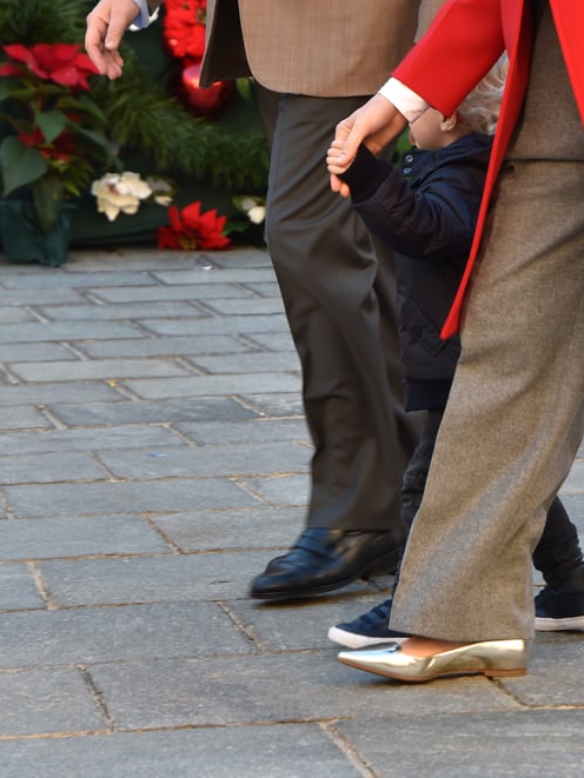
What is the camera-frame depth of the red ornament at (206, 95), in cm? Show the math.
Opposite edges: (181, 72), (228, 101)
Physical span across the line of sight ≈ 19.2 cm
Apparent span = √((228 - 181)² + (101 - 72)²) = 55 px
Focal length ≈ 3870 px
Depth = focal length · physical span / apparent span = 3870 · 19.2 / 55 = 1351.0 cm
